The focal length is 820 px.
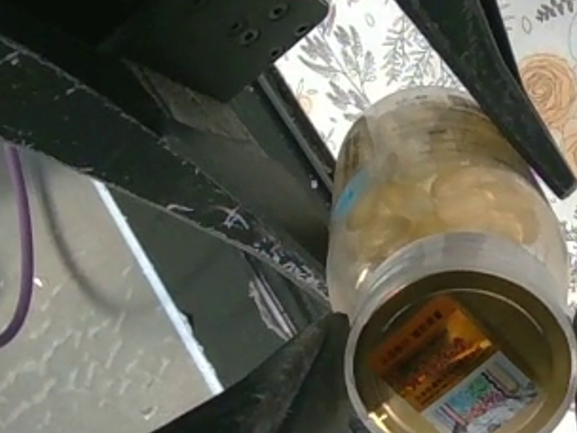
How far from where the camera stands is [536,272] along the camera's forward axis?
137 mm

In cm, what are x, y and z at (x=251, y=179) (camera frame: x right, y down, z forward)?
(-0.8, -0.9, 20.0)

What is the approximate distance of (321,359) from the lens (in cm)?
11.9

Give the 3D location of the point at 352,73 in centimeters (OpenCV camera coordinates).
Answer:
(3.6, -7.9, 45.8)

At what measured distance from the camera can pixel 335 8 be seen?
0.464m

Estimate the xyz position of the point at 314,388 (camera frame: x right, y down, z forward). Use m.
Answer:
(0.004, 0.023, 0.111)

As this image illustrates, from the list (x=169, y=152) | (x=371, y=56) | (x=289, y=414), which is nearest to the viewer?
(x=289, y=414)

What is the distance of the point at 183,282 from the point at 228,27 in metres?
0.325

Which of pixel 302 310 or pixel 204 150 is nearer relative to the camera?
pixel 204 150

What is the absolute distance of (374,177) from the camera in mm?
171

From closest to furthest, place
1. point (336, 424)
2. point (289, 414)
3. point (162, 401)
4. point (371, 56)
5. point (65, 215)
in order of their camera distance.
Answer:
point (289, 414), point (336, 424), point (371, 56), point (162, 401), point (65, 215)

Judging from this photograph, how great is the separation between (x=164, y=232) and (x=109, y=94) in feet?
1.176

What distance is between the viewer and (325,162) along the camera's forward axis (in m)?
0.468

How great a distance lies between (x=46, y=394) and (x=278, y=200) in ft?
1.389

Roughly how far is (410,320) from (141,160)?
0.069m

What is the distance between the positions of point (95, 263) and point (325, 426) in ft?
1.489

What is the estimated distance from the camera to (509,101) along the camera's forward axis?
0.571ft

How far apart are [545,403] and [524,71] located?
0.975ft

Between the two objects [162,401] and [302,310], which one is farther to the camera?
[162,401]

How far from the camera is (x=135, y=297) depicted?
0.538 metres

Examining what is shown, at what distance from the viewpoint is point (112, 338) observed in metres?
0.548

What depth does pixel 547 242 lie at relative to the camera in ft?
0.505

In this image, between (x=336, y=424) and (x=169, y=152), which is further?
(x=169, y=152)
